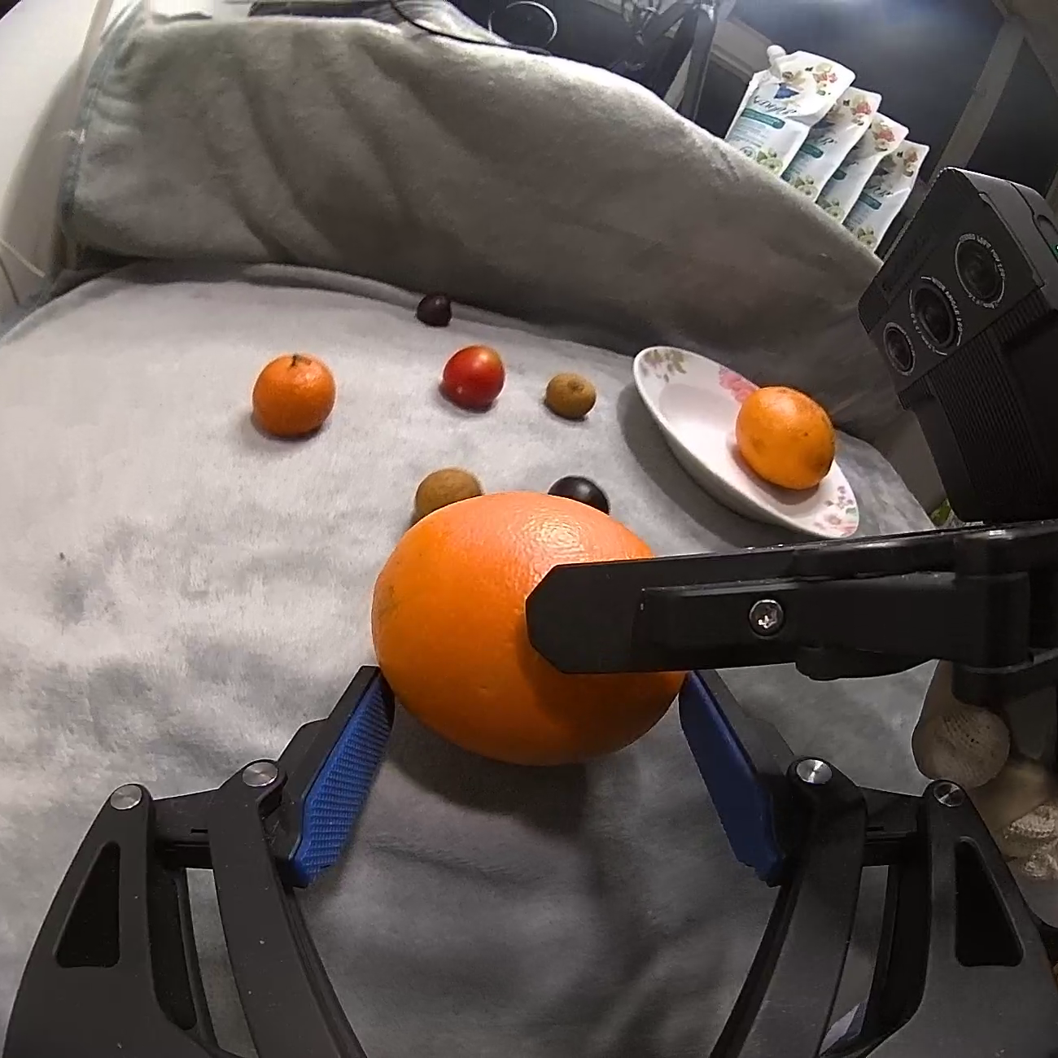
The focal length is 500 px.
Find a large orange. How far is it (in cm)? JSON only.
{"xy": [499, 627], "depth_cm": 9.3}
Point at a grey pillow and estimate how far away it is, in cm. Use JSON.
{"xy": [426, 139], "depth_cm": 22.2}
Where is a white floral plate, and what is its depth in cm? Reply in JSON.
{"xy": [694, 416], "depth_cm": 33.0}
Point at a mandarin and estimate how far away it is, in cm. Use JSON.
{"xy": [293, 395], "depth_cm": 18.1}
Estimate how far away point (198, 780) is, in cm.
9.7
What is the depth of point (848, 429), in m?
0.487
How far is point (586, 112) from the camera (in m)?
0.223
